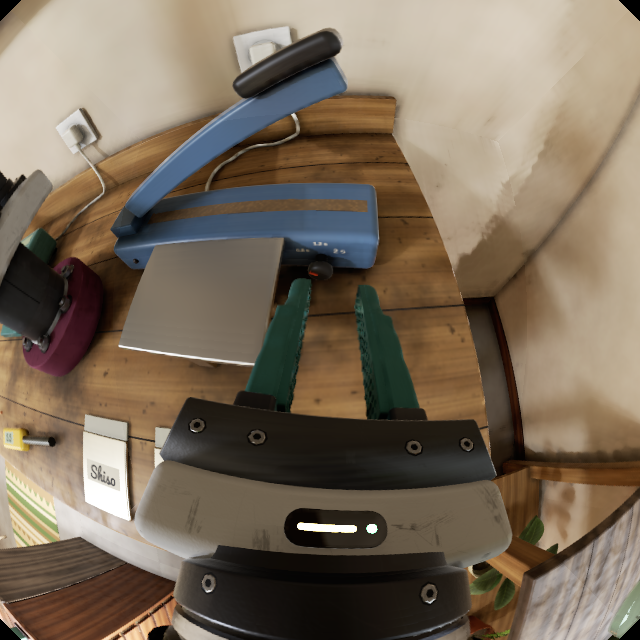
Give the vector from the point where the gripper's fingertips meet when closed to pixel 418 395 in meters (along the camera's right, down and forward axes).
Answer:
(0.075, 0.081, 0.040)

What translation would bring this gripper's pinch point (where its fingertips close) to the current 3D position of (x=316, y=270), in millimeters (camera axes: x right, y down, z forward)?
(-12, -25, 53)

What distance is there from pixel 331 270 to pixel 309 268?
19 mm

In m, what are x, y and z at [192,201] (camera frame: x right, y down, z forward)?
(-0.140, -0.130, 0.247)

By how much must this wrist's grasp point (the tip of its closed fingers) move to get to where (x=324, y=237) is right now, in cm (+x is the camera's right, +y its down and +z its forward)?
(-0.5, -5.2, 4.6)

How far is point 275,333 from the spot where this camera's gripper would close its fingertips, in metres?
0.069

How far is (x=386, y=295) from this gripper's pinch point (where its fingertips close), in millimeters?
96

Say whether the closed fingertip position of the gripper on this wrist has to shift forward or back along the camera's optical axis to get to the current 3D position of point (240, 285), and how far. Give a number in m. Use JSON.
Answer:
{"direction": "forward", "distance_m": 0.029}

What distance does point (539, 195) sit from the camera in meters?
0.483

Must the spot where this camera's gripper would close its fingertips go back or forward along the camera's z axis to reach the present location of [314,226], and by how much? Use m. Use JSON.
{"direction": "forward", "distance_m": 0.048}

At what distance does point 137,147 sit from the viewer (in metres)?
0.332

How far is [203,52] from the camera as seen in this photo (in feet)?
0.734

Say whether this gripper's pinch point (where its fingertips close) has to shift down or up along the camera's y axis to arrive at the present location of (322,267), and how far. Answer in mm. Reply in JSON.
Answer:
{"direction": "up", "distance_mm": 27}

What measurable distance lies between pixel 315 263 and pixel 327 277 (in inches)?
0.68

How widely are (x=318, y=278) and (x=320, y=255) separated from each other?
0.021 meters

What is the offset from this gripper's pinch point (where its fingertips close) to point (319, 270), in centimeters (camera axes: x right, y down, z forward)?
(-0.9, -2.5, 5.3)

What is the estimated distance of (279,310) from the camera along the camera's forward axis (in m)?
0.125

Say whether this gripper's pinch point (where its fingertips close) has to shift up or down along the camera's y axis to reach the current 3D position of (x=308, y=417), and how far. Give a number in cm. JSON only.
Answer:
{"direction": "down", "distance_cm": 4.1}

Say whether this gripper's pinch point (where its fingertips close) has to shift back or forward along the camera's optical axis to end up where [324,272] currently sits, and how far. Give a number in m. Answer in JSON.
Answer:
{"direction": "forward", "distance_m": 0.055}

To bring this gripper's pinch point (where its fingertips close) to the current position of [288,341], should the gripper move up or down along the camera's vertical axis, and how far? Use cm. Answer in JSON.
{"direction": "down", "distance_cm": 2.5}
